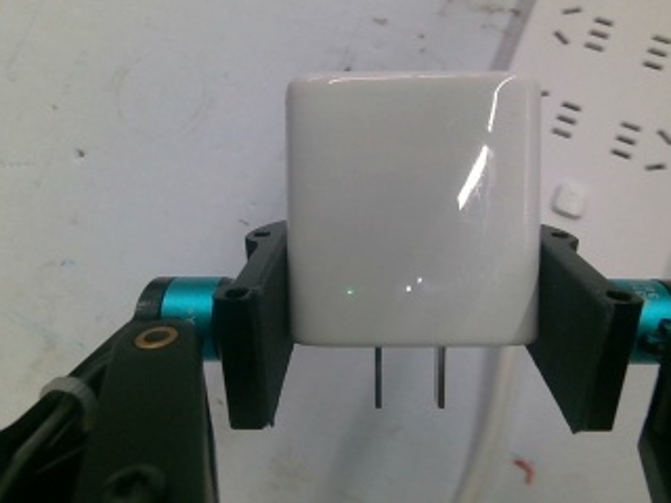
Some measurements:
(1) By what amount is the point at (80, 183) deeper than the point at (401, 372), in centimeters? Leave out the unit.
Solution: 4.2
(2) I want to know how far the point at (279, 101) is from the point at (539, 388). I need it in centimeters. Leave out the unit.
Solution: 18.8
(3) Guess how far the point at (363, 59) is from the lens. I need it in centimeters. Leave out the unit.
Solution: 23.4
